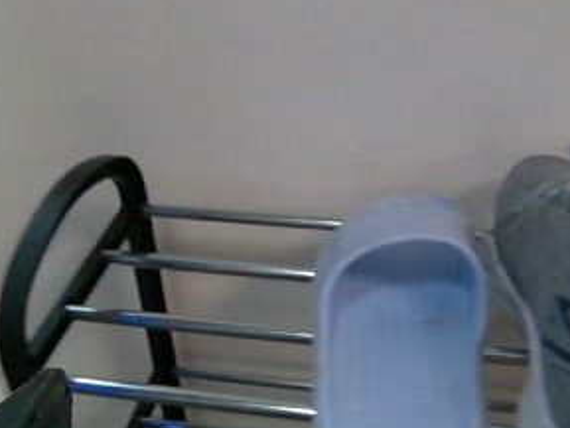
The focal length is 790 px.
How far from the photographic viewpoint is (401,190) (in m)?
0.572

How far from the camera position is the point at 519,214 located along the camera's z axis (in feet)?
1.420

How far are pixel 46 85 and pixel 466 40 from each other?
308 mm

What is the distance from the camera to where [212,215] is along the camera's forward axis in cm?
59.7

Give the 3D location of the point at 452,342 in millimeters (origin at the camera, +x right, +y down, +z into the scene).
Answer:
(91, 70, 421)

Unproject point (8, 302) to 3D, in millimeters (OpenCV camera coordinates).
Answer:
(-164, 53, 476)

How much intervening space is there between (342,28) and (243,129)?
0.106m

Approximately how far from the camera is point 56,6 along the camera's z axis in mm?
559

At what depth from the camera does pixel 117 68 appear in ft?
1.884

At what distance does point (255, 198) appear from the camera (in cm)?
60.2

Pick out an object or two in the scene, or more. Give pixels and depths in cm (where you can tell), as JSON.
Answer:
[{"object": "shoe rack", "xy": [296, 413]}, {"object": "slipper", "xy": [399, 354], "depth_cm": 42.2}]

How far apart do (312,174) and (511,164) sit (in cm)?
14.4

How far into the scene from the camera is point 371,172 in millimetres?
570

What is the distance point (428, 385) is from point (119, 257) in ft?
0.927

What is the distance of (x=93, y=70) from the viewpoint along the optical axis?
0.578 m
